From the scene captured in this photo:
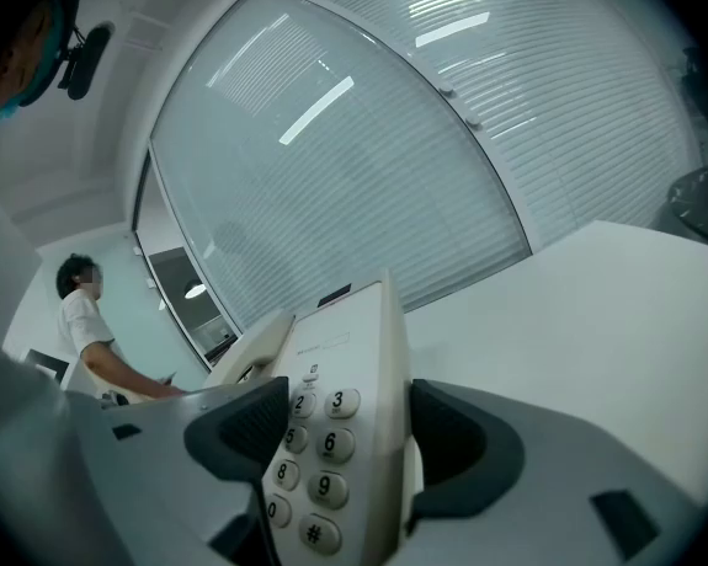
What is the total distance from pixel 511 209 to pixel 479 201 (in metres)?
0.077

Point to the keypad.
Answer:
[314,448]

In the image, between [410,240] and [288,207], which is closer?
[410,240]

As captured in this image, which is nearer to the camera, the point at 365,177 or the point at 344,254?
the point at 365,177

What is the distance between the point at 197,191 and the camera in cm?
58.4

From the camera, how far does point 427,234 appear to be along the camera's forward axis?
414 mm

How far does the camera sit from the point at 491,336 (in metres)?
0.237

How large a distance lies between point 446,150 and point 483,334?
1.240 feet

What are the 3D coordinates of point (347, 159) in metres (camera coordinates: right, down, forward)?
(-0.014, -0.302, 0.407)

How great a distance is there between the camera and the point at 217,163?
0.514 m

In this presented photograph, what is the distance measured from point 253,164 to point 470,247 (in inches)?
25.81

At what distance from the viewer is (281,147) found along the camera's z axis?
0.439m

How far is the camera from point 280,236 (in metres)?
0.538

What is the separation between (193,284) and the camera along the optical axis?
1766 millimetres

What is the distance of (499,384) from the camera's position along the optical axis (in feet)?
0.554

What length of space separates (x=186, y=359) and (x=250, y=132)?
60.36 inches

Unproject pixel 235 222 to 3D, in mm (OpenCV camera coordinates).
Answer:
(-412, -218, 571)

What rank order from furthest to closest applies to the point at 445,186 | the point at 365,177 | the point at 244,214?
the point at 244,214
the point at 365,177
the point at 445,186
